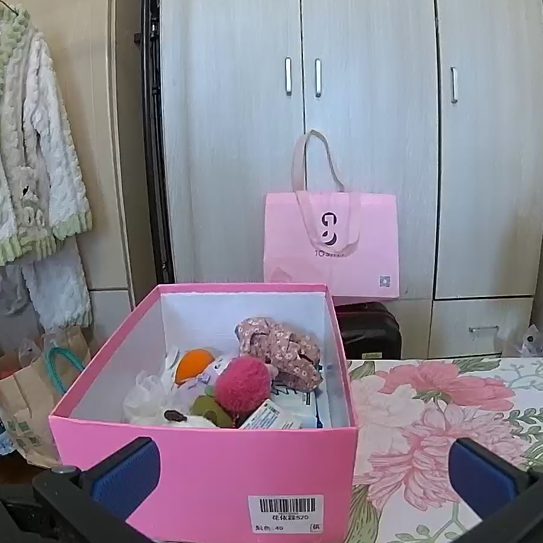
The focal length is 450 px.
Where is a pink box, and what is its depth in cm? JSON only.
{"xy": [211, 471], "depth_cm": 27.8}
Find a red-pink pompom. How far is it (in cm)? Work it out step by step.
Location: (242, 387)
Endpoints: (221, 407), (265, 363)
Span in pixels = sqrt((265 - 221)**2 + (407 - 363)**2) = 62 px
Physical span ~ 5.7 cm
Distance from the camera = focal length * physical span / span in pixels = 450 * 5.7 / 62 = 41.4 cm
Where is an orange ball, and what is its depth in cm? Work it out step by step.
Location: (195, 360)
Endpoints: (175, 381), (206, 350)
Span in pixels = sqrt((206 - 175)**2 + (381 - 350)**2) = 44 px
Physical span ~ 5.2 cm
Distance from the camera = focal length * physical span / span in pixels = 450 * 5.2 / 44 = 53.2 cm
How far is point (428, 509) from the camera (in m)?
0.342
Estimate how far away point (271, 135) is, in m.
1.040
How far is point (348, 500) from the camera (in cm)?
29.0
